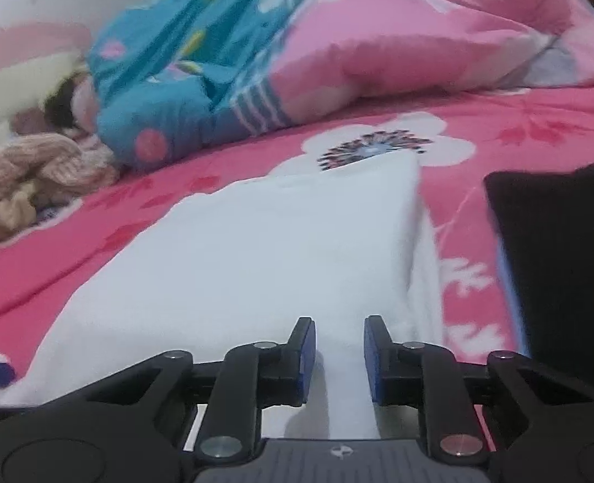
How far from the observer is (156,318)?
186mm

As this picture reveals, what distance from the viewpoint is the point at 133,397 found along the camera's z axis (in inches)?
2.99

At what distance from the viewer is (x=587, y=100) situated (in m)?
0.453

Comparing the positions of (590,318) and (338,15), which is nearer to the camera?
(590,318)

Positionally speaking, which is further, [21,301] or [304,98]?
[304,98]

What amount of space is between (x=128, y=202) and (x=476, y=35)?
595mm

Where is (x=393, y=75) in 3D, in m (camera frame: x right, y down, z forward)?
(0.141, -0.251, 0.567)

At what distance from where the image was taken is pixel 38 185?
0.650 meters

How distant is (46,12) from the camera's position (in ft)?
4.364

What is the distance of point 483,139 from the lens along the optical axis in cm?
42.5

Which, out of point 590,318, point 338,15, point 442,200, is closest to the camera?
point 590,318

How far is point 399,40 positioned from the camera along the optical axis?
20.88 inches

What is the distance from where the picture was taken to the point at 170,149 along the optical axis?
2.148 ft

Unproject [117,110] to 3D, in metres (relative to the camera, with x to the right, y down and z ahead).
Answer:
(-0.319, -0.222, 0.637)

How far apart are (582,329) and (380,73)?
0.516m

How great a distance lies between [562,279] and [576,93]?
50.0cm

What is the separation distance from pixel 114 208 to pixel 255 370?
54.9 centimetres

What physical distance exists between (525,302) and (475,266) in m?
0.054

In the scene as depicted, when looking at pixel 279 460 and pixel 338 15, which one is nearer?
pixel 279 460

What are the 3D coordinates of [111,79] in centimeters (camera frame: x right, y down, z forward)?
(-42.6, -35.6, 79.9)

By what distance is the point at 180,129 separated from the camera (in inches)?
25.04

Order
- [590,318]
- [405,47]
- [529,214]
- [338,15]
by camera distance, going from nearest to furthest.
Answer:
1. [590,318]
2. [529,214]
3. [405,47]
4. [338,15]

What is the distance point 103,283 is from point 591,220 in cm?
30.2
